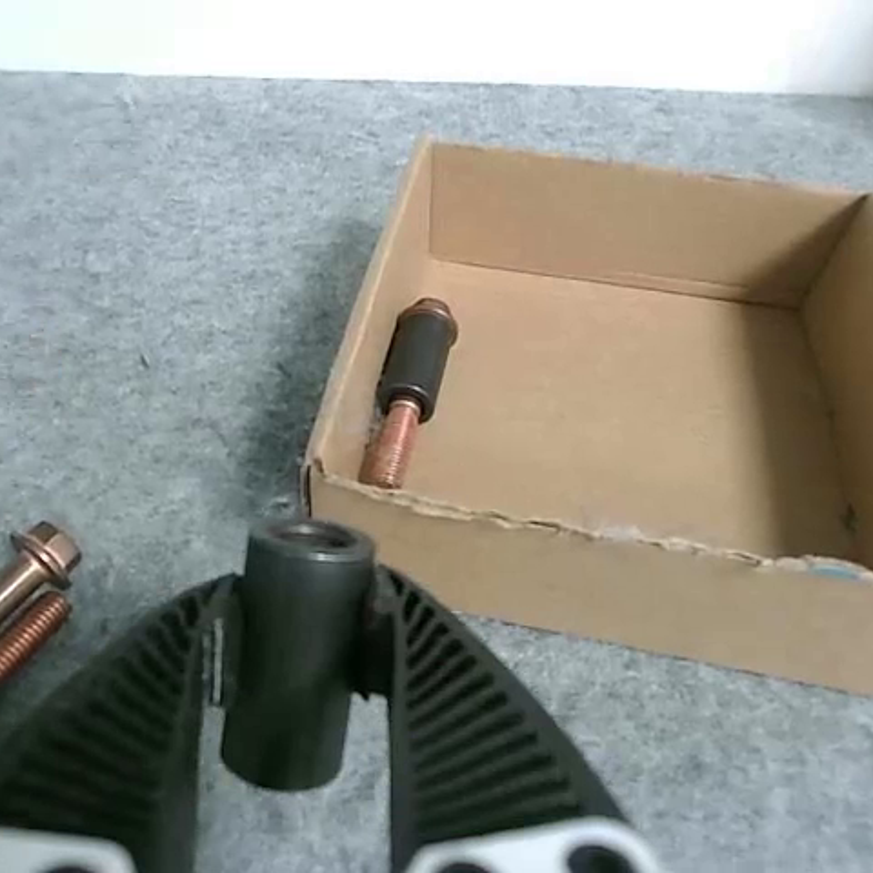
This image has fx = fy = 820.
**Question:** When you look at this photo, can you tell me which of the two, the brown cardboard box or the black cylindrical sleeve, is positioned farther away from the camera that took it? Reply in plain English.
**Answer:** Comparing the black cylindrical sleeve and the brown cardboard box, the more distant object is the brown cardboard box.

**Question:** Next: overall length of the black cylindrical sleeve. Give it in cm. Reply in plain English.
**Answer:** At full length, the black cylindrical sleeve measures close to 3.7 centimeters.

